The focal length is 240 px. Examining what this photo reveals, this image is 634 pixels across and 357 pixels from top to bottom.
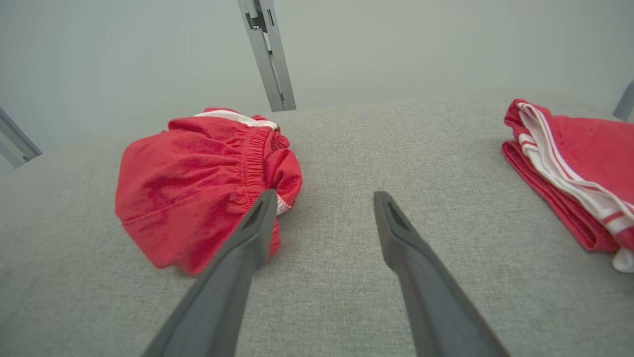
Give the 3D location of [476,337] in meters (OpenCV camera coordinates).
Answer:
(0.035, 0.036, 0.053)

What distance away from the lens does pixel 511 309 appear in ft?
0.45

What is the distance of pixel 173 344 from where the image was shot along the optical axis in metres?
0.05

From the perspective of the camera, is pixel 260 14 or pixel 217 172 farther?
pixel 260 14

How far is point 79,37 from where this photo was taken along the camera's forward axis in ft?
2.12

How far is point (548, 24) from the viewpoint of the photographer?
548 mm

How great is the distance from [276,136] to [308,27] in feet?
1.61

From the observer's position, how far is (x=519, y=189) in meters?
0.20

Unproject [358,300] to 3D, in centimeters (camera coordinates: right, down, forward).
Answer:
(2.7, 7.9, 15.6)

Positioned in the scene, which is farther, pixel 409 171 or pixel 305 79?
pixel 305 79

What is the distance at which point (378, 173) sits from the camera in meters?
0.24

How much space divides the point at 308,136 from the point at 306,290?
201 mm

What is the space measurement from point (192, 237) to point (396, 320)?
141 mm

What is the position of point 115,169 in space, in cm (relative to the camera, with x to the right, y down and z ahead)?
(-28.5, -0.9, 34.0)

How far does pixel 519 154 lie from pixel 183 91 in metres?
0.81

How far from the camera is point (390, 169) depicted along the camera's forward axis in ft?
0.80

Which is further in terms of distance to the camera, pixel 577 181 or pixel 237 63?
pixel 237 63

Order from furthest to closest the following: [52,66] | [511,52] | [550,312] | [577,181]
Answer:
[52,66] > [511,52] > [577,181] > [550,312]

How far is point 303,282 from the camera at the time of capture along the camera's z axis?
17.0 cm

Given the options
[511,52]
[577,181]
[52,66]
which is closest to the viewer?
[577,181]

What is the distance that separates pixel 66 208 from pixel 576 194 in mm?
507

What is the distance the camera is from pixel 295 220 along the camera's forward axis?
21.2 centimetres

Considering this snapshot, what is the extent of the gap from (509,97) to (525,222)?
253 mm
